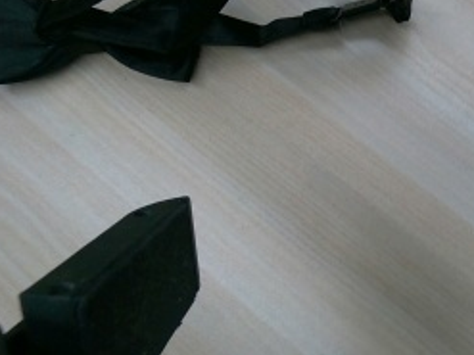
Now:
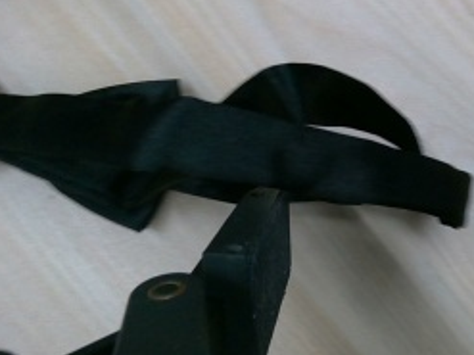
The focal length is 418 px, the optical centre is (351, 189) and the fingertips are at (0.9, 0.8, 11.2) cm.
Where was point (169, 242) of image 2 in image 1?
[208, 91]
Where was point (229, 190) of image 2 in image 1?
[243, 35]
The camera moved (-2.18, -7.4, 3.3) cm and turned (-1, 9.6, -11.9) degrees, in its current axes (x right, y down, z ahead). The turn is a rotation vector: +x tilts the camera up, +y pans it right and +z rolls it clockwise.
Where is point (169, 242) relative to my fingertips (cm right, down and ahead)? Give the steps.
Match in image 1: (208, 91)
Lens distortion: small
Without the rotation = (208, 91) rotated by (1, -9.6, 11.9) degrees = (151, 39)
Parallax in y = 39 - 242 = -203 px
Pixels from centre = 39 - 189 = -150 px
Depth = (focal length × move down - pixels from centre × move ahead) / parallax = (418 × (-7.4) - (-150) × 3.3) / (-203) = (-3093.2 - (-495)) / (-203) = -2598.2 / (-203) = 12.8 cm
Right of the camera = (x - centre x) × depth / focal length = (169 - 351) × 12.8 / 418 = -5.6 cm
Down from the camera = (y - centre y) × depth / focal length = (242 - 189) × 12.8 / 418 = 1.6 cm
Offset = (right, down, depth) - fingertips = (-5.6, 1.6, 12.8) - (0.9, 0.8, 11.2) = (-6.5, 0.8, 1.6) cm
Is that point where the fingertips would close? no
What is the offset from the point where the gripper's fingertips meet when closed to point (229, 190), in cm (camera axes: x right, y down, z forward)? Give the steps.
Match in image 1: (243, 35)
Lens distortion: small
Without the rotation = (243, 35) rotated by (1, -9.6, 11.9) degrees = (202, -10)
Parallax in y = -10 - 190 = -200 px
Pixels from centre = -10 - 189 = -199 px
Depth = (focal length × move down - pixels from centre × move ahead) / parallax = (418 × (-7.4) - (-199) × 3.3) / (-200) = (-3093.2 - (-656.7)) / (-200) = -2436.5 / (-200) = 12.2 cm
Right of the camera = (x - centre x) × depth / focal length = (229 - 351) × 12.2 / 418 = -3.6 cm
Down from the camera = (y - centre y) × depth / focal length = (190 - 189) × 12.2 / 418 = 0.0 cm
Offset = (right, down, depth) - fingertips = (-3.6, 0.0, 12.2) - (0.9, 0.8, 11.2) = (-4.5, -0.8, 1.0) cm
Is that point where the fingertips would close? maybe
